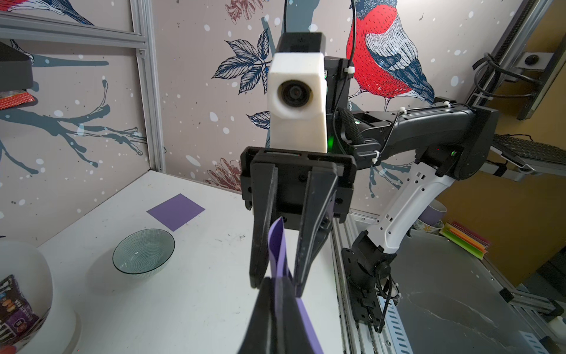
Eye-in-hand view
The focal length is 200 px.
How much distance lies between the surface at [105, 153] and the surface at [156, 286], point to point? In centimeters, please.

44.6 cm

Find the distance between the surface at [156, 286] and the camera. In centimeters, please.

43.3 cm

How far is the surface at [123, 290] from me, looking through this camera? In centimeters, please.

41.4 cm

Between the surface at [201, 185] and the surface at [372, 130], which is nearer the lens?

the surface at [372, 130]

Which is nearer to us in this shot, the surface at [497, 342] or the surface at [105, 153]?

the surface at [497, 342]

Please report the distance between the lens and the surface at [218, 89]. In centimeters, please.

67.6 cm

